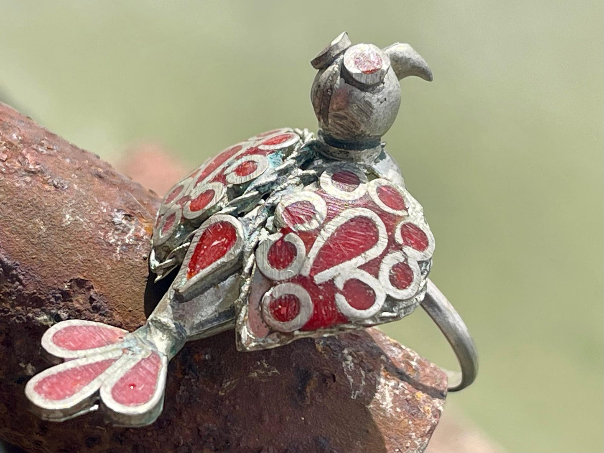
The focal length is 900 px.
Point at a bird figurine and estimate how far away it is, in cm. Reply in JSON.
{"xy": [270, 250], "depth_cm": 6.3}
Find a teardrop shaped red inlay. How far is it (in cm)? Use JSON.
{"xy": [70, 380], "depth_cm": 5.9}
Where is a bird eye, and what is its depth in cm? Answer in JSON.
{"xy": [366, 63], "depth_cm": 6.4}
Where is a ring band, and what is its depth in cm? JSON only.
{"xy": [453, 337], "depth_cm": 7.6}
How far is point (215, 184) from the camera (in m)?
0.068
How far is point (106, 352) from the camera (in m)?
0.062
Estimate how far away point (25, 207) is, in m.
0.069
